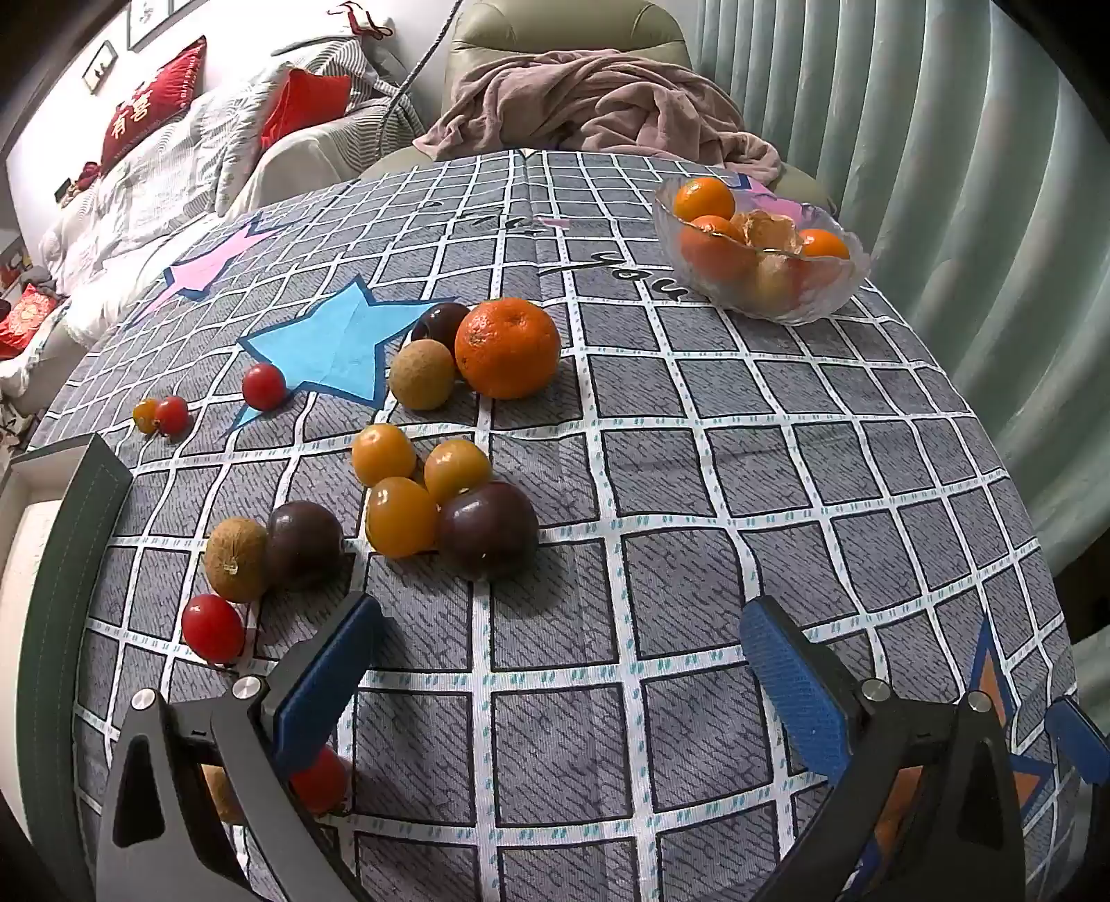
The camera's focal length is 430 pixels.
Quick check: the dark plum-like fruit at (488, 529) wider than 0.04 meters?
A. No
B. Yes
A.
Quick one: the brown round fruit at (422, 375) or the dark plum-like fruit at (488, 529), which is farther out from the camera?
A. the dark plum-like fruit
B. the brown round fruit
B.
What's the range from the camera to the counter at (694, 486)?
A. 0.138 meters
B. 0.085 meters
A.
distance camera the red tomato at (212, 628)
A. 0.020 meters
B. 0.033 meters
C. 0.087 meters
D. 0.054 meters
C.
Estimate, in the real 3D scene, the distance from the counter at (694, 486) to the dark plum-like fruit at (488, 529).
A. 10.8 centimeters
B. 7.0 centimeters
B.
